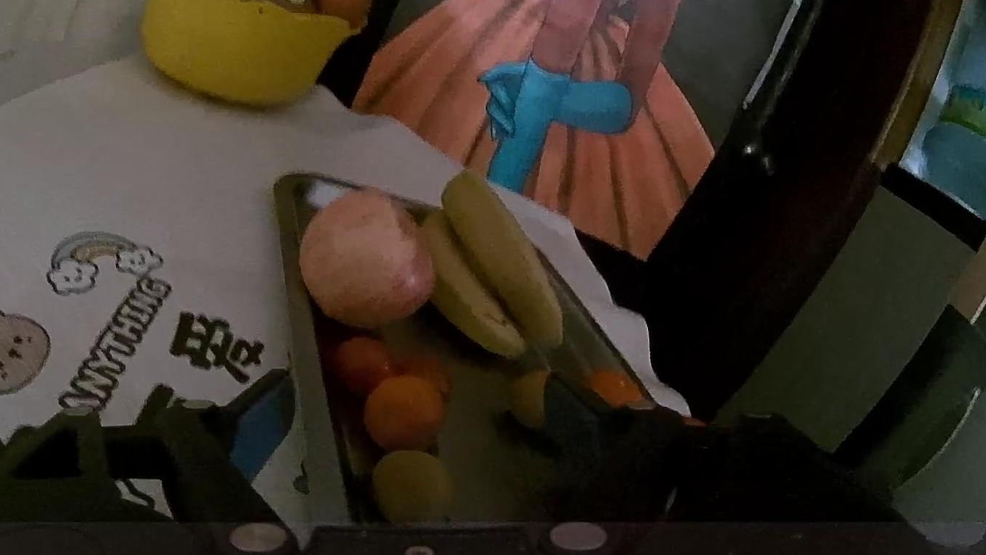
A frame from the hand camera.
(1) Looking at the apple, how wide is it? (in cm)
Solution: 5.7 centimeters
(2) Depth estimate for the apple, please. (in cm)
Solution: 23.3 centimeters
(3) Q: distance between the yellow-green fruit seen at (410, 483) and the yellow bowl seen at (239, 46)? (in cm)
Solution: 35.4 centimeters
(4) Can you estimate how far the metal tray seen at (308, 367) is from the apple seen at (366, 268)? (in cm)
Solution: 5.0 centimeters
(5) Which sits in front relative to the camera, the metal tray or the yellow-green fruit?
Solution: the yellow-green fruit
